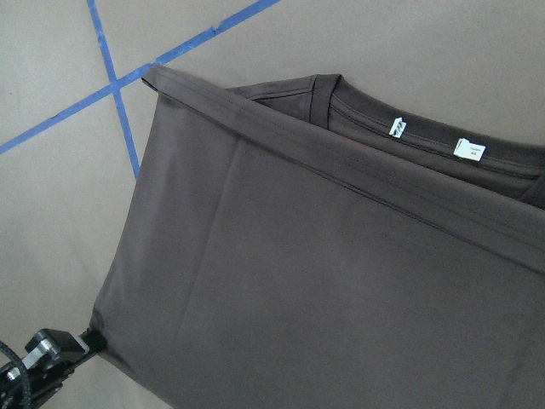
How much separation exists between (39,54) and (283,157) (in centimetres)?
32.7

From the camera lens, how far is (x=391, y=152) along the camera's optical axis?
313mm

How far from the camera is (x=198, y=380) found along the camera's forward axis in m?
0.38

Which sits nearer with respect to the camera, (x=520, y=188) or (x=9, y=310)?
(x=520, y=188)

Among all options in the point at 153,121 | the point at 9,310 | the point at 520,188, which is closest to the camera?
the point at 520,188

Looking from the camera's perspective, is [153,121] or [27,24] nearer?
[153,121]

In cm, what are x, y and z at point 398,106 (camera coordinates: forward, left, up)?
(31.0, -9.9, 7.6)

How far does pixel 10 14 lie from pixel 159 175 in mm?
294

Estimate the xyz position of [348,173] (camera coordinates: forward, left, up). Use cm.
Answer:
(32.5, -6.2, 2.5)

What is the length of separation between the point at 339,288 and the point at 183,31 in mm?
280

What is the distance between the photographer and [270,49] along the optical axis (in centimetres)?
34.6

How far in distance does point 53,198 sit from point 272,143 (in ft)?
0.91

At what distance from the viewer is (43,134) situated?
45.5 cm

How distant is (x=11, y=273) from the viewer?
48.3 centimetres

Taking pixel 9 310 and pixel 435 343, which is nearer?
pixel 435 343

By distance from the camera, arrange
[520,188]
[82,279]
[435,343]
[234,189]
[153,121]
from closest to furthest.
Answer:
1. [520,188]
2. [435,343]
3. [234,189]
4. [153,121]
5. [82,279]

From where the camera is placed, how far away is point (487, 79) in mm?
286

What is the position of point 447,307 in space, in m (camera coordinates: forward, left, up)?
(0.299, -0.132, -0.079)

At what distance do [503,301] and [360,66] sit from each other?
0.21m

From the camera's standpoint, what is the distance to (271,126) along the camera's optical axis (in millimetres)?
347

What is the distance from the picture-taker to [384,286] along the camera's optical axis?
31.7 centimetres

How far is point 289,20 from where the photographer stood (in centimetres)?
33.9

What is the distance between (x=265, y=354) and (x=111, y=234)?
0.21m
